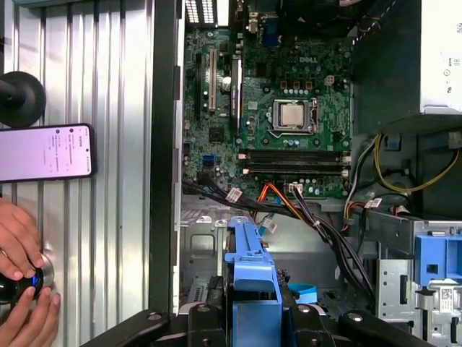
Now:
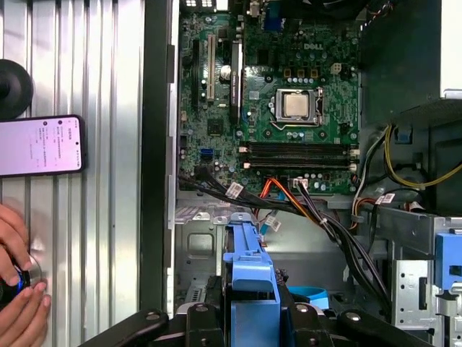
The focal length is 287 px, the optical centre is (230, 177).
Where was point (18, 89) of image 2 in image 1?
[32, 99]
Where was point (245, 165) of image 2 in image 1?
[244, 171]
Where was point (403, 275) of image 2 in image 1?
[385, 272]
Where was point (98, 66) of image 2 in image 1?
[107, 77]
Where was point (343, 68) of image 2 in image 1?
[336, 80]
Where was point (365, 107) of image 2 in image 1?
[357, 116]
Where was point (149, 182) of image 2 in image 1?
[158, 189]
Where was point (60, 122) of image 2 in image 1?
[71, 130]
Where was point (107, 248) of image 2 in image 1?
[115, 248]
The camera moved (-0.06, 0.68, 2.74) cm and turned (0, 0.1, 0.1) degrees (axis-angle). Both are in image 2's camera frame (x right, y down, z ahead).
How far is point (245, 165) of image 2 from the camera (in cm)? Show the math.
Match in image 1: (244, 171)
Lens distortion: small
With the camera's turn undone = (244, 171) rotated by (0, -0.1, -0.1) degrees = (243, 171)
Parallax in y = 171 - 165 = 6 px, too small to triangulate
Depth by eye ≈ 36.5 cm
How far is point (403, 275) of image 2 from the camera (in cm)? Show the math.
Match in image 1: (385, 272)
Lens distortion: small
With the camera's turn undone = (385, 272) rotated by (0, -0.1, -0.1) degrees = (385, 272)
Parallax in x = 385 - 403 = -18 px
Pixels from centre = 385 - 230 = 155 px
Depth = (focal length × move right - pixels from centre × move ahead) / parallax = (287 × (-0.06) - 155 × 2.74) / (-18) = (-17.22 - 424.7) / (-18) = -441.92 / (-18) = 24.6 cm
